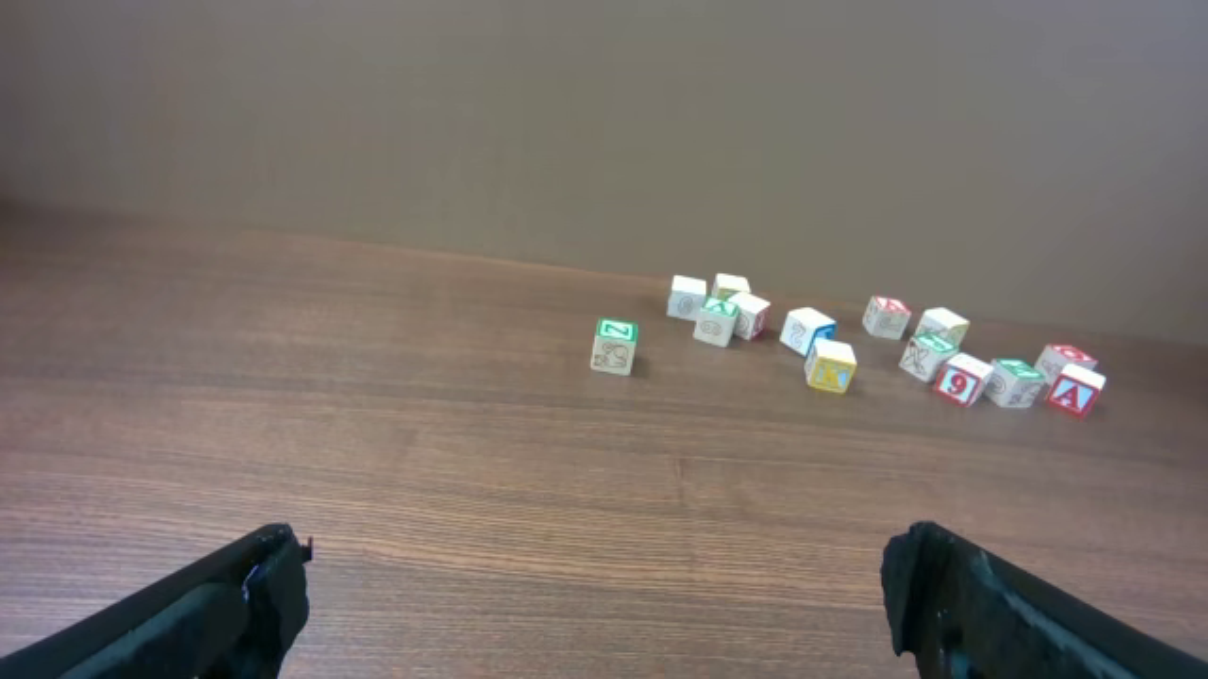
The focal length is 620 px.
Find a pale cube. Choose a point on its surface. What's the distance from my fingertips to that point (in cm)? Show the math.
Where the fingertips would meet: at (600, 557), depth ≈ 9.5 cm
Pale cube: at (614, 349), depth ≈ 45.8 cm
Forward = object depth - fingertip depth = 45.8 - 9.5 = 36.3 cm
Right of the fingertips ≈ 0.7 cm
Down from the fingertips ≈ -2.7 cm
Straight-line distance = √(forward² + right² + down²) = √(36.3² + 0.7² + (-2.7)²) = 36.4 cm
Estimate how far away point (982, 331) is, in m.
0.634
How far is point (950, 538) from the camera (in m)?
0.085
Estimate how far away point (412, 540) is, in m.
0.302
